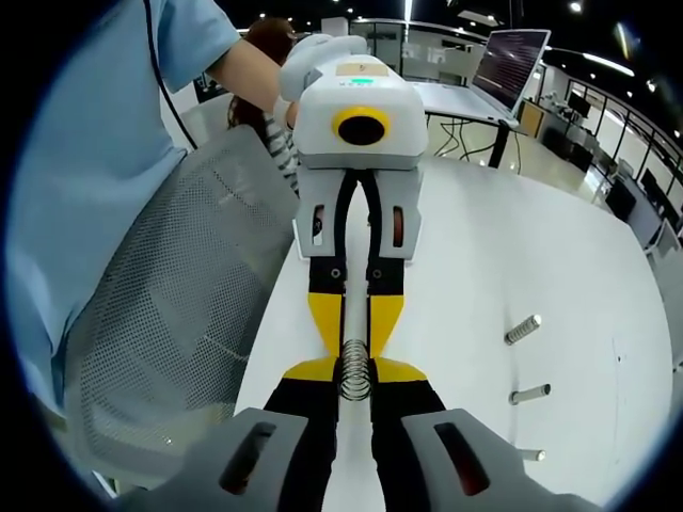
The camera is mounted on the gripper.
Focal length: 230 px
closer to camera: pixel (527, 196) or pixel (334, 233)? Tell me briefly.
Pixel (334, 233) is closer.
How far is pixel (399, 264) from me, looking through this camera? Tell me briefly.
The camera is 13.3 centimetres from pixel (399, 264).
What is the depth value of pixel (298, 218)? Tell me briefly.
About 13.9 centimetres from the camera.
